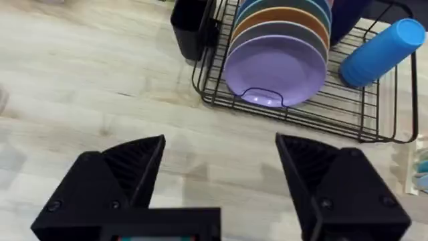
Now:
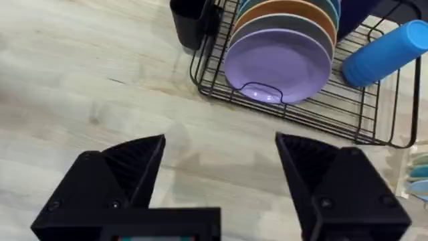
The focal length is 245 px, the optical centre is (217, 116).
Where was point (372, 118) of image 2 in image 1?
[374, 117]
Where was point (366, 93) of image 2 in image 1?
[366, 92]
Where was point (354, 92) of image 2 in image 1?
[354, 92]
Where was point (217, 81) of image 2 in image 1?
[219, 89]
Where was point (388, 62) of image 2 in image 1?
[383, 60]
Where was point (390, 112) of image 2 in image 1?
[392, 109]
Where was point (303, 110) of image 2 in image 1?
[304, 112]
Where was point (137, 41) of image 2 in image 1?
[142, 57]
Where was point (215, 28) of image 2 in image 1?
[215, 40]
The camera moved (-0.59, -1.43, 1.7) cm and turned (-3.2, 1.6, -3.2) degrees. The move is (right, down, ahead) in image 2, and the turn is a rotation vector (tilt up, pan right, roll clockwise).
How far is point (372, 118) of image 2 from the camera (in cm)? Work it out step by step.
In image 1: (374, 117)
Lens distortion: small
Corrected for the turn = (374, 117) rotated by (3.2, -1.6, 3.2) degrees = (365, 112)
Disparity in x = 365 − 372 = -7 px, too small to triangulate
Depth by eye ≈ 51.5 cm
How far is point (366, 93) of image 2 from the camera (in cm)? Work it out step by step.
In image 1: (366, 92)
Lens distortion: small
Corrected for the turn = (366, 92) rotated by (3.2, -1.6, 3.2) degrees = (359, 87)
Disparity in x = 359 − 366 = -7 px, too small to triangulate
Depth by eye ≈ 52.8 cm
